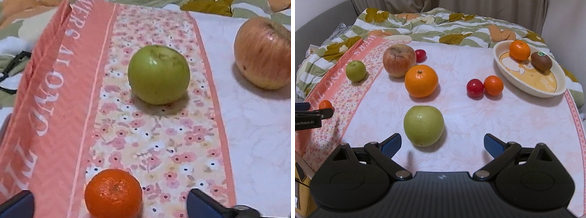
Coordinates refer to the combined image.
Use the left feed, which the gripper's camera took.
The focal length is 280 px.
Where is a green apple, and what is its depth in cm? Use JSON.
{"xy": [158, 75], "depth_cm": 21.4}
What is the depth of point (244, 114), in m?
0.224
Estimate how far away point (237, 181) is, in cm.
18.5
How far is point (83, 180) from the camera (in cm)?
20.2
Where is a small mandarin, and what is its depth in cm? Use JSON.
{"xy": [114, 196], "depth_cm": 16.1}
